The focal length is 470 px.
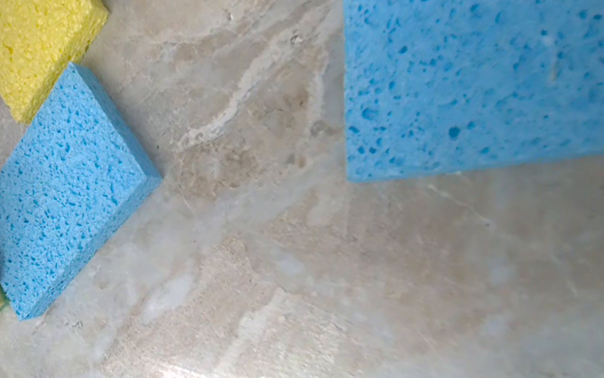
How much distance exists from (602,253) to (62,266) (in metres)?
0.224

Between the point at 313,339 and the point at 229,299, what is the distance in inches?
1.63

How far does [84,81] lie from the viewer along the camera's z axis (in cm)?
23.2

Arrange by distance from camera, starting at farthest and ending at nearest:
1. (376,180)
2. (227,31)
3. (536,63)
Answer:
(227,31)
(376,180)
(536,63)

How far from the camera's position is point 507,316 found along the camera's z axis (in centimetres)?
19.0

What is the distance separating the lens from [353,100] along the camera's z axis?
0.196m

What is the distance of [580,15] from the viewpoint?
0.585 ft

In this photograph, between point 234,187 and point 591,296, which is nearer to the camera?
point 591,296

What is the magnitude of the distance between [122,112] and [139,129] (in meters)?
0.014

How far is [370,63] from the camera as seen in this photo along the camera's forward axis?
19.6 cm

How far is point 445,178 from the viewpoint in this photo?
199 millimetres

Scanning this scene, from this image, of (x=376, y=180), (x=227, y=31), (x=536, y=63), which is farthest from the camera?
(x=227, y=31)

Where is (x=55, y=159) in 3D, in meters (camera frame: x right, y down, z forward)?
(-0.133, -0.018, 0.237)

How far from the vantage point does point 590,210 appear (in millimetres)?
187

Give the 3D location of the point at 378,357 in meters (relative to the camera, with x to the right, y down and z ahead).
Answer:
(0.028, 0.063, 0.200)

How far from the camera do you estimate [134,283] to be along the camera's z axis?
236 mm

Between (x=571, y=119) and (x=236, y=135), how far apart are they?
0.380 ft

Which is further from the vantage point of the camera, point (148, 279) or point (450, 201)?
point (148, 279)

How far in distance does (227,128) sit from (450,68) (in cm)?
8.9

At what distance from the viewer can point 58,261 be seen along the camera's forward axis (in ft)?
0.763

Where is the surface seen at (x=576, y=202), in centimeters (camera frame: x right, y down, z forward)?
(8.3, 0.6, 18.8)

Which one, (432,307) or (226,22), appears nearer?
(432,307)

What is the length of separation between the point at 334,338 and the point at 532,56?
11.0 centimetres
